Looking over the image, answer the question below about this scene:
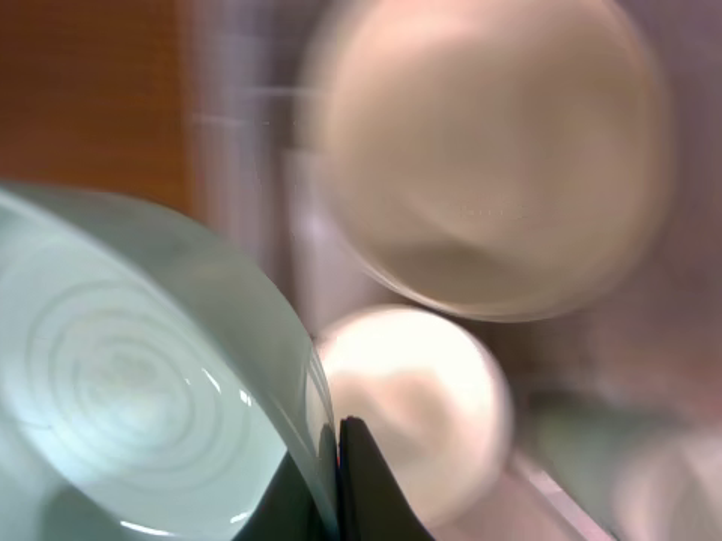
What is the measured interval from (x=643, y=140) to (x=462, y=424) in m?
0.19

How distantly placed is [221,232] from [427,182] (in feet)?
0.46

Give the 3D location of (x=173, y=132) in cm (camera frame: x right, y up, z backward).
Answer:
(-12.5, 9.2, -31.9)

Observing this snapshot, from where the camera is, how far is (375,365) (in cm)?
27.6

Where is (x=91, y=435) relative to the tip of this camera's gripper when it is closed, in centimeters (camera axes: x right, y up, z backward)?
(-6.7, -1.0, -3.1)

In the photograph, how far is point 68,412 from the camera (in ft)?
0.41

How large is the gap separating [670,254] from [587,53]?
0.578 ft

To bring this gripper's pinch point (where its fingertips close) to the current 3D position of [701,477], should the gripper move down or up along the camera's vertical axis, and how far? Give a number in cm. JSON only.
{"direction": "down", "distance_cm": 6.0}

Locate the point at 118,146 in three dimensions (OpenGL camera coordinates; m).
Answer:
(-0.160, 0.081, -0.312)

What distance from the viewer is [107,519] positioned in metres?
0.13

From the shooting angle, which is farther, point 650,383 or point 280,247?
point 650,383

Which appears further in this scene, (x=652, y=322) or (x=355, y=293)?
(x=652, y=322)

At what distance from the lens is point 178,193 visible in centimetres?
31.8

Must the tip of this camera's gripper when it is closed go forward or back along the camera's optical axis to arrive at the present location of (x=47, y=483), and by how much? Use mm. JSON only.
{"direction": "forward", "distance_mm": 33}

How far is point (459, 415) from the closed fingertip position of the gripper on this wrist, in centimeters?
19.8

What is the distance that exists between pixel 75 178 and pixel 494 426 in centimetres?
30.0

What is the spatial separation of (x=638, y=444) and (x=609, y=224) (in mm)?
120

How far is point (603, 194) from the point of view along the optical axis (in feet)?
0.97

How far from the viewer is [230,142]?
0.33m

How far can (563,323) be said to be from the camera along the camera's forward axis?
14.23 inches

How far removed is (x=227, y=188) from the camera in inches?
12.75

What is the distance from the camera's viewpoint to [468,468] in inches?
10.85

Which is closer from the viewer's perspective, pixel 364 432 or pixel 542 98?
pixel 364 432

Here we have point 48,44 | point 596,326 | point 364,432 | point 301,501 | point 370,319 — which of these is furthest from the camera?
point 596,326

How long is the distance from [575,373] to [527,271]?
0.367 feet

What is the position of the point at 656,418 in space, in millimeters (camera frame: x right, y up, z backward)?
(148, -74, -249)

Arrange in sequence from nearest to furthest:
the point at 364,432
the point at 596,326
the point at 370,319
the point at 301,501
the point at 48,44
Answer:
the point at 301,501 → the point at 364,432 → the point at 370,319 → the point at 48,44 → the point at 596,326
